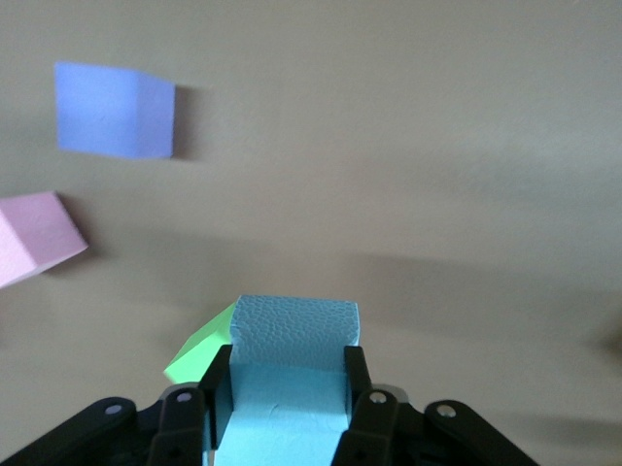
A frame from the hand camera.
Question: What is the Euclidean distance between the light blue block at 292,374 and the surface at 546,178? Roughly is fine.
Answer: Best guess: 0.28 m.

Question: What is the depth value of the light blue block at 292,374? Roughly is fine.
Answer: Close to 0.14 m.

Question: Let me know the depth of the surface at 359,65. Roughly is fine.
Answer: It's roughly 0.30 m from the lens.

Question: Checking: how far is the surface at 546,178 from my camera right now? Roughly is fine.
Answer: I'd say 0.31 m.

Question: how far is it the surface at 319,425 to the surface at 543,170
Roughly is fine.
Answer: approx 0.28 m

